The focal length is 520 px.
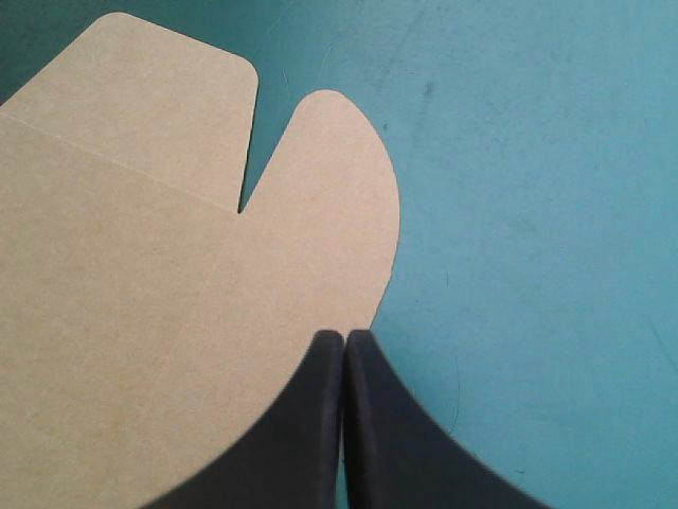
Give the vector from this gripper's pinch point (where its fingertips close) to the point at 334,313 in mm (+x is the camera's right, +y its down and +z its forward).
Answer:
(-3, 16, 180)

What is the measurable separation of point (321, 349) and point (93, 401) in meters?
0.25

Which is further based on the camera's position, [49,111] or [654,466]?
[49,111]

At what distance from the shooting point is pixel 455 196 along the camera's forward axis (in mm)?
315

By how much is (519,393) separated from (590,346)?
0.05 m

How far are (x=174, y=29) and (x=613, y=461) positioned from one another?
0.37 metres

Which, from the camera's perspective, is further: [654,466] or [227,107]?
[227,107]

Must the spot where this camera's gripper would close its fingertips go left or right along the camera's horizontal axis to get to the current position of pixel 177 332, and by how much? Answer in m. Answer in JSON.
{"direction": "left", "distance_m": 0.095}

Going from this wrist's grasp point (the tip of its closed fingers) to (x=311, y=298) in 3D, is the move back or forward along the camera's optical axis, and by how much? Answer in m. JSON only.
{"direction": "forward", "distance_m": 0.183}

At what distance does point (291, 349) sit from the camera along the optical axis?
299 mm

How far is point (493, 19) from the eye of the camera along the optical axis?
340 millimetres

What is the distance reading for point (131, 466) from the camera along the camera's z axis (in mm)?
290

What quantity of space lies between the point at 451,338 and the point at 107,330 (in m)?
0.20

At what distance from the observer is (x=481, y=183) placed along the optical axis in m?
0.32

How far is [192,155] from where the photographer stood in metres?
0.33

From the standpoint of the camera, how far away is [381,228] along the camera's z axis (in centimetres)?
31.3

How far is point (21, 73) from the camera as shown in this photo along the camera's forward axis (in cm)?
35.4

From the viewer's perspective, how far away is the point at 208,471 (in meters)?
0.07

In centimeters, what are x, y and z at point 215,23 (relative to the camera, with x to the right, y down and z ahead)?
(-8.2, -13.8, 35.3)

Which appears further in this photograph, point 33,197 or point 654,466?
point 33,197

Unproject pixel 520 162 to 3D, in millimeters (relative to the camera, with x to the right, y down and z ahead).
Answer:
(110, -40, 317)

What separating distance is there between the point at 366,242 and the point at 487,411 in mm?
115

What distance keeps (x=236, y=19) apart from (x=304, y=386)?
0.32 metres

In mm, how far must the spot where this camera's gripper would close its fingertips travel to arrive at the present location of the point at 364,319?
180

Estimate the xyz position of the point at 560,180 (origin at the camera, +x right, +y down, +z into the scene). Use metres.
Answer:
(0.132, -0.029, 0.312)
